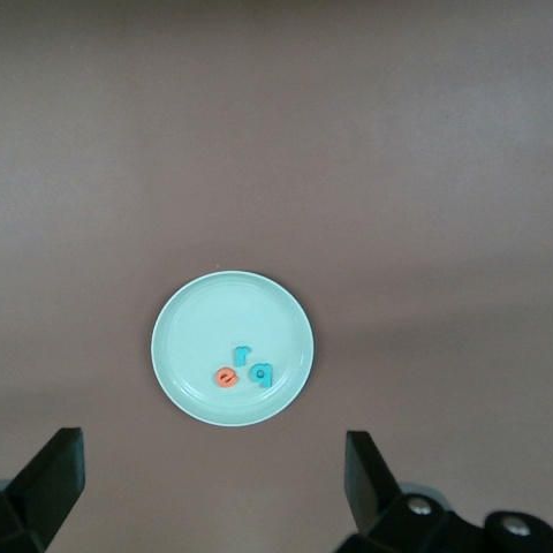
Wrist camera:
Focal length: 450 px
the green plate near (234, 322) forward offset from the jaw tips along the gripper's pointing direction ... 39.7 cm
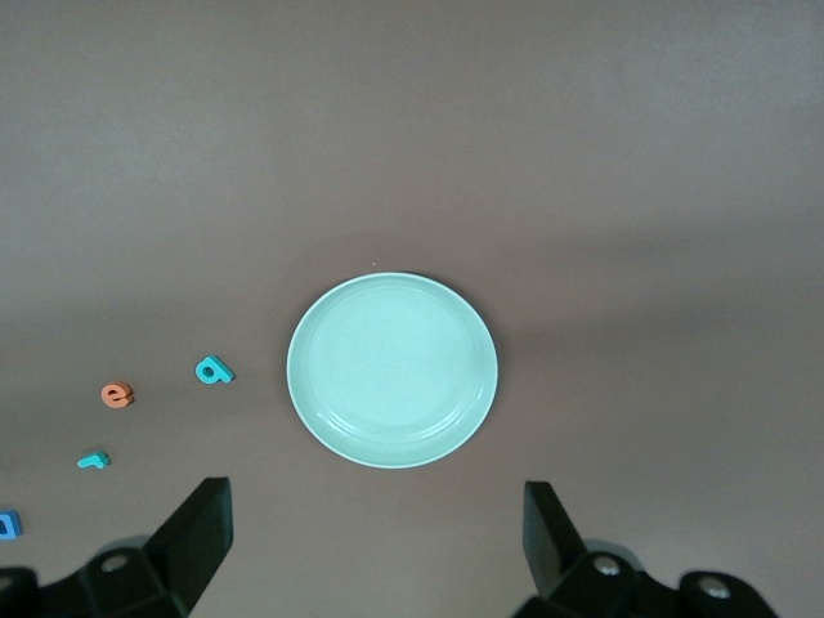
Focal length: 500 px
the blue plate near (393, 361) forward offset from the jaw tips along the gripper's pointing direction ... 32.4 cm
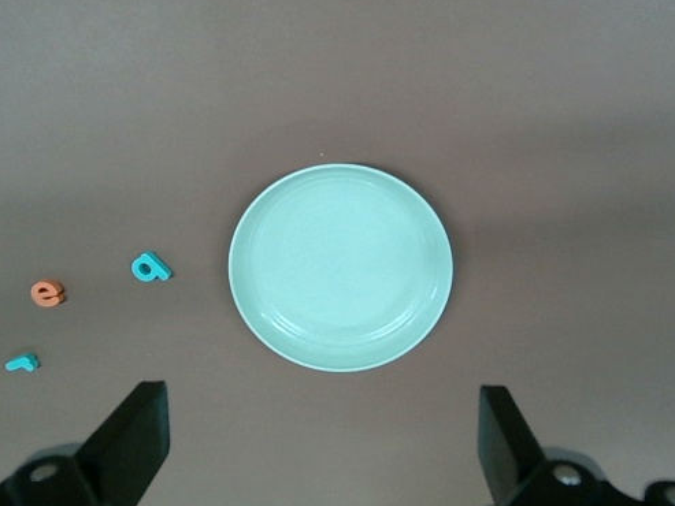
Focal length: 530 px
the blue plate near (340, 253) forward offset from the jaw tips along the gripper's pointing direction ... 32.3 cm
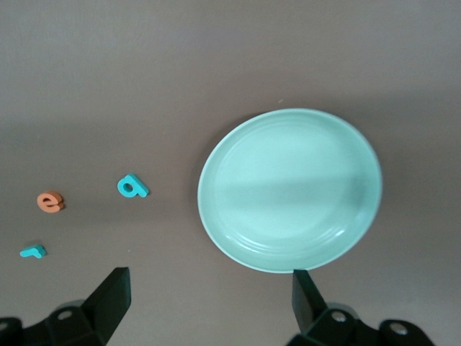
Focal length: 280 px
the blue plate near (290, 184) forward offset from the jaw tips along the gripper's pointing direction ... 16.1 cm
